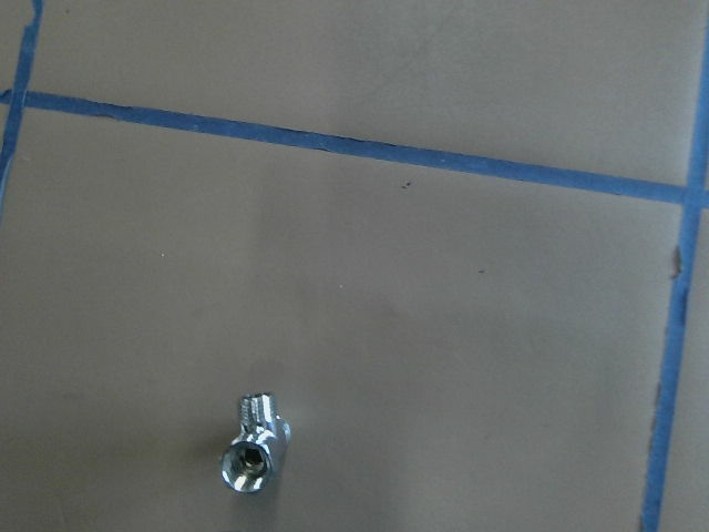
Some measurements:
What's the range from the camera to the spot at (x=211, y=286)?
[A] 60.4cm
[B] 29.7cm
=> B
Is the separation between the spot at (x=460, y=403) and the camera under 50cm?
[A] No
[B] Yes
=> B
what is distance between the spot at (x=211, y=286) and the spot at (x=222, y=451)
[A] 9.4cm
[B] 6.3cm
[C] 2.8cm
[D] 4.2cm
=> A
